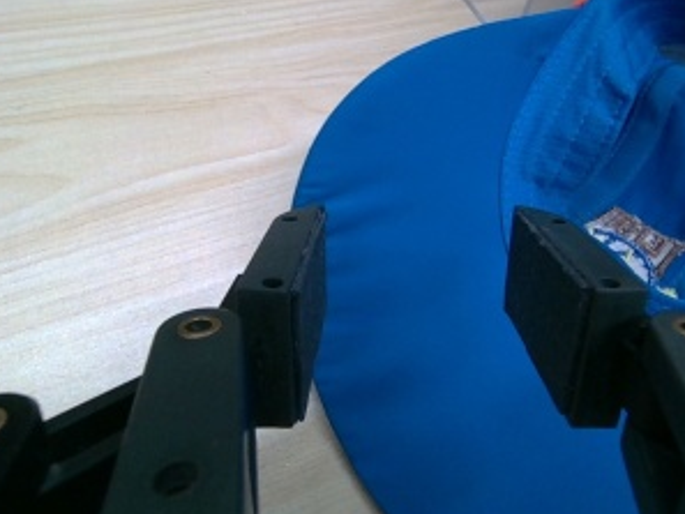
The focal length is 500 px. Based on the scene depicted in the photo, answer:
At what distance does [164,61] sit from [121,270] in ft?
0.301

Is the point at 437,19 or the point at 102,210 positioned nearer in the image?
the point at 102,210

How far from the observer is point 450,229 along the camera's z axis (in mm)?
152

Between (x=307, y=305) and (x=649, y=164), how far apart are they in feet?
0.477

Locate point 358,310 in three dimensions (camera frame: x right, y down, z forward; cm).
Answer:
(0.5, 1.5, 13.8)

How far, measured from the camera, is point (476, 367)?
0.456 feet

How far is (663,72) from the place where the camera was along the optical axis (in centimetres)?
16.8

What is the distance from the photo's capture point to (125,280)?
0.152 meters

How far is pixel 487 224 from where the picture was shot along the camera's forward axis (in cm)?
15.4

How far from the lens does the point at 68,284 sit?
15.0cm

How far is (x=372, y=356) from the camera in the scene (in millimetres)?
139

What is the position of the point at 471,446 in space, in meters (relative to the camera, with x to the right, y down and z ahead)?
(0.034, 0.050, 0.130)

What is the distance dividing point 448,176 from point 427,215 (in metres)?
0.014

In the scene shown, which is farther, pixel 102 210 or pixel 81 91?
pixel 81 91

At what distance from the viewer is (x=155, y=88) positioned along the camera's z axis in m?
0.190

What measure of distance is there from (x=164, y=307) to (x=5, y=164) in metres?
0.075

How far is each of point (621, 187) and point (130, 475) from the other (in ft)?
0.564

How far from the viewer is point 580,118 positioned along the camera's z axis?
0.152 m

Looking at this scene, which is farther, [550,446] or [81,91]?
[81,91]

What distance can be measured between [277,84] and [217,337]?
14.7 cm

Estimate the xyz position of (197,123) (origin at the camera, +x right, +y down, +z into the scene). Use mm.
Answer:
(-52, -48, 183)

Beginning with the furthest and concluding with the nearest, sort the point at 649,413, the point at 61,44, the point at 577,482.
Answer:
1. the point at 61,44
2. the point at 577,482
3. the point at 649,413

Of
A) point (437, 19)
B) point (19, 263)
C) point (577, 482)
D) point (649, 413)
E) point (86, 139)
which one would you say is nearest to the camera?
point (649, 413)
